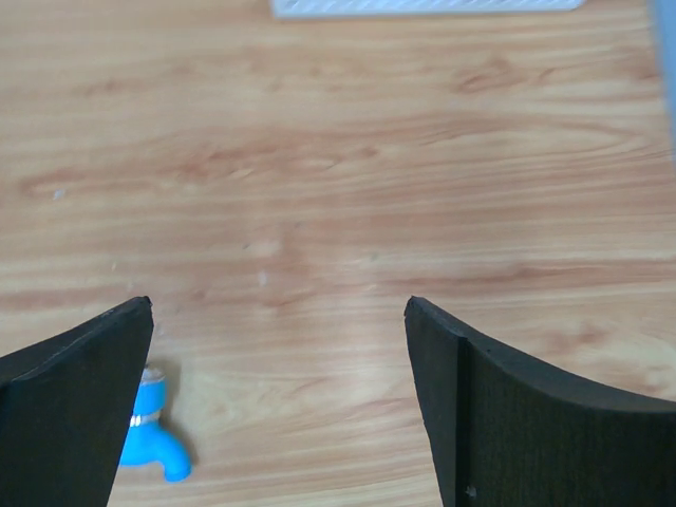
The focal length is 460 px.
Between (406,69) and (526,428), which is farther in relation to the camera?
(406,69)

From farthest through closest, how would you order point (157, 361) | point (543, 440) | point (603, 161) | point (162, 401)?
point (603, 161) > point (157, 361) > point (162, 401) > point (543, 440)

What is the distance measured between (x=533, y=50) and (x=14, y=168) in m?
0.454

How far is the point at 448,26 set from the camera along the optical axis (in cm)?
40.5

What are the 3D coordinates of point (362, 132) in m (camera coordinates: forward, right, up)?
(0.384, 0.020, 0.101)

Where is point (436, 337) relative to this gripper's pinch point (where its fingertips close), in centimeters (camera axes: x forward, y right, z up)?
(-2.6, 4.5, -0.3)

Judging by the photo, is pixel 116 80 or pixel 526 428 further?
pixel 116 80

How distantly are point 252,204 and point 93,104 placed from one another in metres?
0.160

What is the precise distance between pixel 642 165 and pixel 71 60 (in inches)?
19.47

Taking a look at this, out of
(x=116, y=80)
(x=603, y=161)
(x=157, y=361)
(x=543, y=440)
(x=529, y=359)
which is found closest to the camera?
(x=543, y=440)

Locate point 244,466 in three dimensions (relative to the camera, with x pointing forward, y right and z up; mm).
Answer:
(340, -72, -162)

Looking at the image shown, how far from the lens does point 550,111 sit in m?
0.405

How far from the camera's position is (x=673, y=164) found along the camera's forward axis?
412mm

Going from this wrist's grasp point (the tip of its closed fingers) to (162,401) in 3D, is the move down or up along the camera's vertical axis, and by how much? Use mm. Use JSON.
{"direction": "down", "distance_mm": 89}

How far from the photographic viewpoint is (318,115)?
1.252 feet

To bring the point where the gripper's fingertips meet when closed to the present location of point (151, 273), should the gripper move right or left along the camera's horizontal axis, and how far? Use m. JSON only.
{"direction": "left", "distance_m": 0.129}

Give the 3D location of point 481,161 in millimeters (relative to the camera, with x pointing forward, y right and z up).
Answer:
(392, 119, 77)

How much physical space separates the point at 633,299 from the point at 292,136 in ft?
1.015

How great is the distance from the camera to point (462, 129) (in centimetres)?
39.4

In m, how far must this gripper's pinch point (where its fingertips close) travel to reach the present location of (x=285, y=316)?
0.213

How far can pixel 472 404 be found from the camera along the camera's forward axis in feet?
0.320

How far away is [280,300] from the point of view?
359 millimetres

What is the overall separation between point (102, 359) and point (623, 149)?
44.0cm

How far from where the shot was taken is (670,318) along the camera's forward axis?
393 millimetres

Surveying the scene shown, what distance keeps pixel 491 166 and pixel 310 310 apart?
0.636 feet

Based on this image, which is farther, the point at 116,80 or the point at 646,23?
the point at 646,23

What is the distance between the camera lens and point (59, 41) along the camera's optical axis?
36.5 cm
